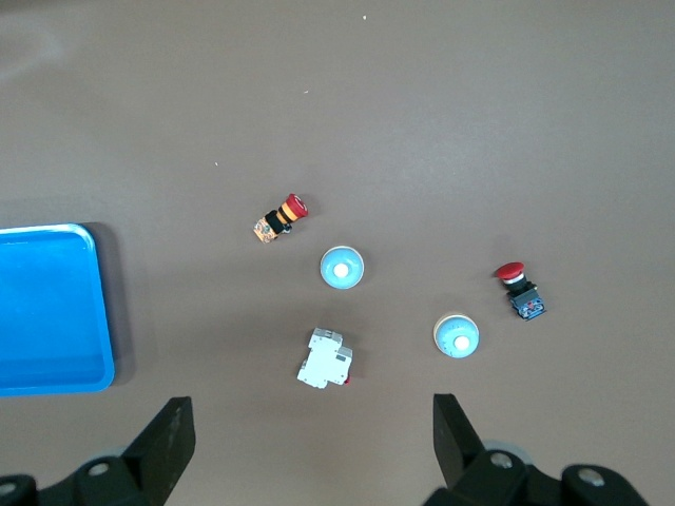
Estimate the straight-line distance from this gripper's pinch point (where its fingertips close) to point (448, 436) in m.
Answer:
0.06

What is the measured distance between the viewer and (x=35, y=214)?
2.070 ft

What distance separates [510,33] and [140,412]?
0.80 meters

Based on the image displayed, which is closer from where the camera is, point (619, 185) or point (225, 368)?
point (619, 185)

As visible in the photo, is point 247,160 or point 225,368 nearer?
point 247,160

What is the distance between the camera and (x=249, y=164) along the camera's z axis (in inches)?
23.50

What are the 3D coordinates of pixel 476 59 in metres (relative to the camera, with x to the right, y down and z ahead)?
(0.186, -0.267, 0.554)

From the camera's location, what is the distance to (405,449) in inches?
25.12

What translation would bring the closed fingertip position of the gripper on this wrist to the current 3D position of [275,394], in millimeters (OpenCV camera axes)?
(-90, 161, 478)

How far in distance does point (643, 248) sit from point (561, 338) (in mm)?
170

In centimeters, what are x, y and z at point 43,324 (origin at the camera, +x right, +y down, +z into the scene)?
(-47.8, 11.2, 65.2)

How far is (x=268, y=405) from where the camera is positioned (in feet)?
2.12

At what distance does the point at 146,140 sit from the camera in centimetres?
60.4

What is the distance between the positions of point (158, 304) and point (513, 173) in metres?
0.56

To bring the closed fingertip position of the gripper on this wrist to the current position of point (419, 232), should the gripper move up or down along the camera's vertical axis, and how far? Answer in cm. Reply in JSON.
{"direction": "up", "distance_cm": 9.2}

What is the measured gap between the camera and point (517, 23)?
0.54 meters

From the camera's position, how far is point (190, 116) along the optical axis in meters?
0.59

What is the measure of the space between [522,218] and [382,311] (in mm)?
241

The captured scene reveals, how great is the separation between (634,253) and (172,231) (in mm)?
674

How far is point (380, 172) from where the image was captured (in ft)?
1.92

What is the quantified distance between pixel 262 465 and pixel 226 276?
0.32 meters

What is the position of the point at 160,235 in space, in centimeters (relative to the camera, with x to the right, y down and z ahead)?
(-27.3, -2.9, 62.1)

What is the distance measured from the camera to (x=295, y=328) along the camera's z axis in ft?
2.05

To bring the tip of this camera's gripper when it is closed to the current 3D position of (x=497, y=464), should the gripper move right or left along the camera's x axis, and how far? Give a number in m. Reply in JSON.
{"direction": "right", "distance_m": 0.051}

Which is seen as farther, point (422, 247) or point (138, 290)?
point (138, 290)
